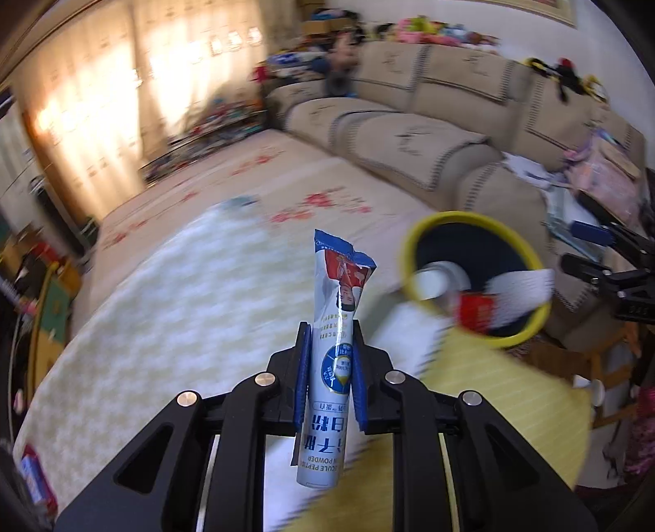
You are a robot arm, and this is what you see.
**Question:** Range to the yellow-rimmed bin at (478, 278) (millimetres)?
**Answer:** 409

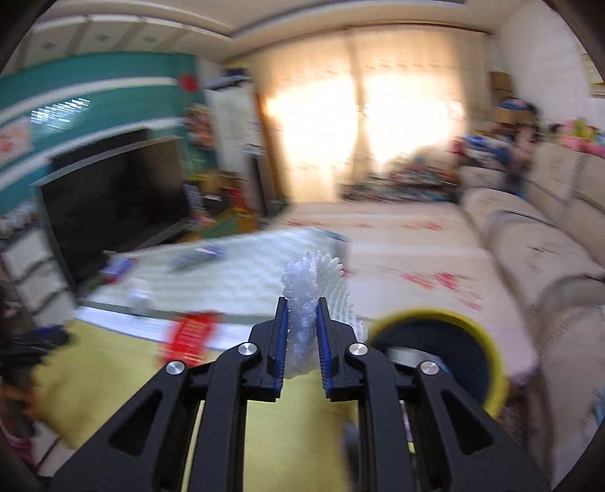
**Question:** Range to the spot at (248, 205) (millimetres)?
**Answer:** 2590

